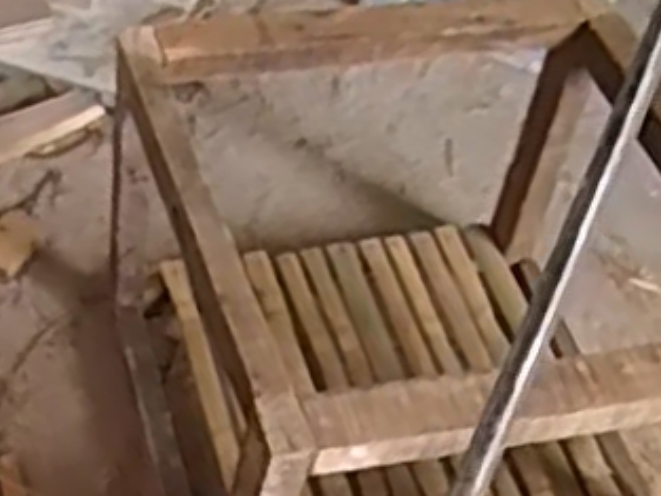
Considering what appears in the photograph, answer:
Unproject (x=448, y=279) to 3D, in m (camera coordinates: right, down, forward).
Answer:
(0.087, 0.024, 0.975)

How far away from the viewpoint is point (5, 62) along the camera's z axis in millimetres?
1120

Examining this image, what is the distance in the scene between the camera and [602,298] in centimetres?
104.0

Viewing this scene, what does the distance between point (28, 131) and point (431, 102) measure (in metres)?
0.36

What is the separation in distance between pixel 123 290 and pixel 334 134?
30.2 cm

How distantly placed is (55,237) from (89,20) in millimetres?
277

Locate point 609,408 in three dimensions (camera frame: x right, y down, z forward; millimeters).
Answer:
(131, 76, 631)

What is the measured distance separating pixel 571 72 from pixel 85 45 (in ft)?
1.58

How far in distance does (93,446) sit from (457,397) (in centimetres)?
35.8

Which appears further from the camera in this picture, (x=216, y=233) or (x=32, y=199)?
(x=32, y=199)

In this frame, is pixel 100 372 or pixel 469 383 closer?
pixel 469 383

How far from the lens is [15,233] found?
0.99m

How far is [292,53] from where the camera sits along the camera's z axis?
2.549ft

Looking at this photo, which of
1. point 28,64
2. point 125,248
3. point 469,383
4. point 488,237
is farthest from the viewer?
point 28,64

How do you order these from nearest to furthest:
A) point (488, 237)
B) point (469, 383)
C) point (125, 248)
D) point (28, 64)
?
point (469, 383), point (125, 248), point (488, 237), point (28, 64)

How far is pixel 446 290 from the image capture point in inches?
38.21

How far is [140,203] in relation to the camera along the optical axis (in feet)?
2.77

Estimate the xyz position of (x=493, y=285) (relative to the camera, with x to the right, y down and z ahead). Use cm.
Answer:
(12.2, 2.9, 99.6)

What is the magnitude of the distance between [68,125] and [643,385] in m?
0.60

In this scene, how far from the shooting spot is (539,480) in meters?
0.85

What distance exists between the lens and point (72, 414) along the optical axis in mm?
898

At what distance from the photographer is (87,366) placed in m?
0.93
